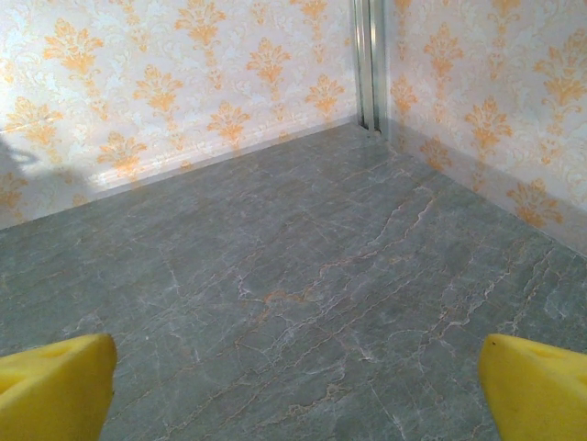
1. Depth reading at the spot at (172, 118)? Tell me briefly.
Depth: 17.9 inches.
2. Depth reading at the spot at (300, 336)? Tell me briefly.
Depth: 8.9 inches.
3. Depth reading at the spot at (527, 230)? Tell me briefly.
Depth: 10.7 inches.
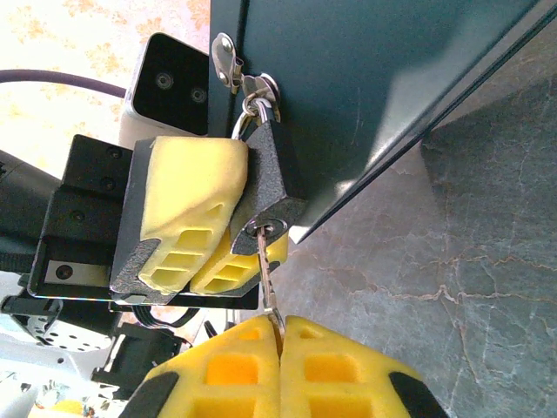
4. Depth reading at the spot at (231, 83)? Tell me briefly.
Depth: 4.9 inches.
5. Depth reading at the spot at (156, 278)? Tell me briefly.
Depth: 4.8 inches.
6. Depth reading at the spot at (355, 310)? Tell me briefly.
Depth: 9.2 inches.
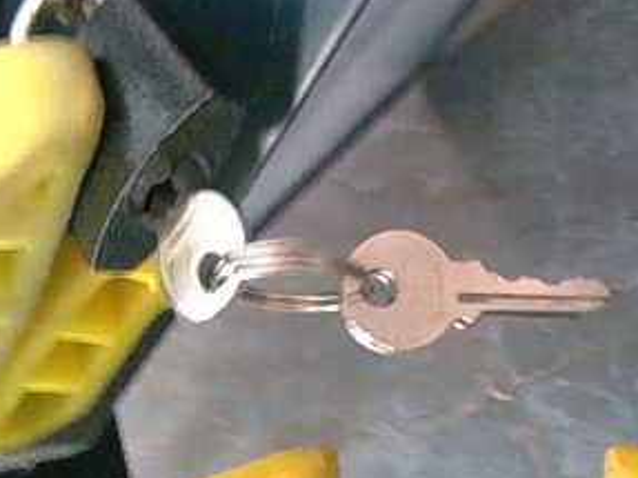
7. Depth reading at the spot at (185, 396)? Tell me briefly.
Depth: 16.0 inches.
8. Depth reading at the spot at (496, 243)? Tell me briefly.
Depth: 9.3 inches.
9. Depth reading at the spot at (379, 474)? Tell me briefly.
Depth: 10.4 inches.
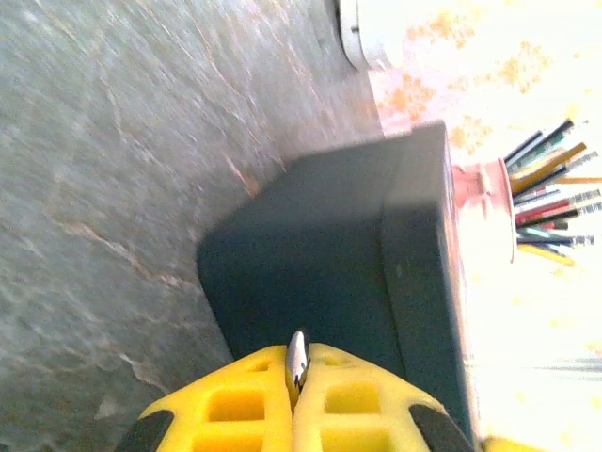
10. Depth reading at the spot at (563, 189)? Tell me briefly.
Depth: 10.6 inches.
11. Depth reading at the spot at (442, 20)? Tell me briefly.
Depth: 15.4 inches.
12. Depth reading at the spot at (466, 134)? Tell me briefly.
Depth: 18.6 inches.
